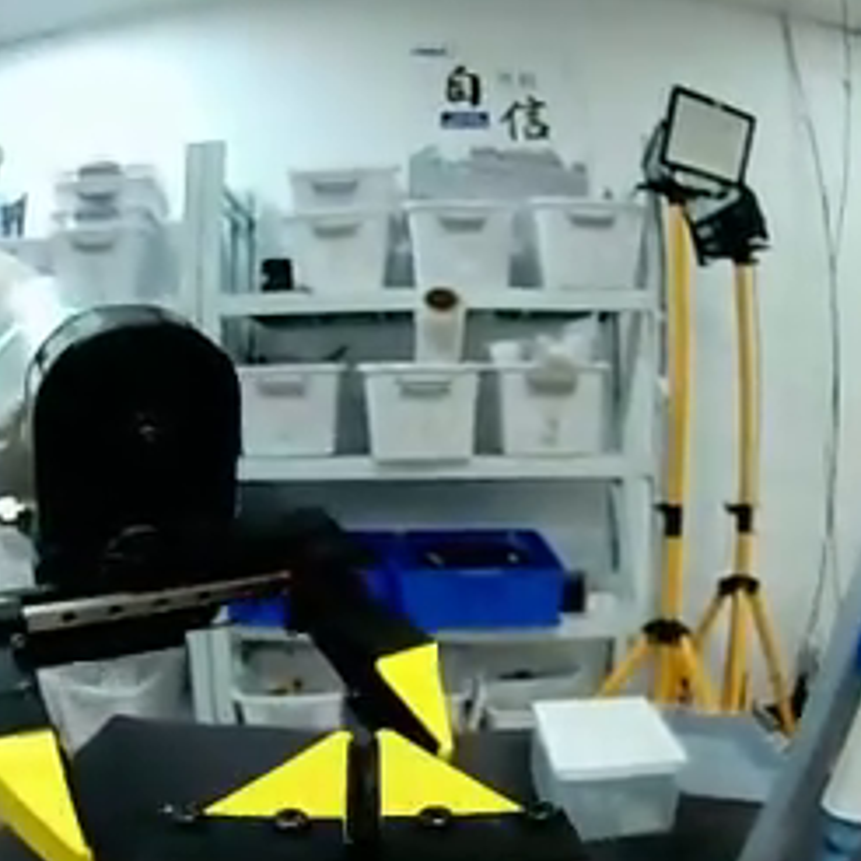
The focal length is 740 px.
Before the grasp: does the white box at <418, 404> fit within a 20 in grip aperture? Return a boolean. True
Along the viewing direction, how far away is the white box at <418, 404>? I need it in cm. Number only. 173.4
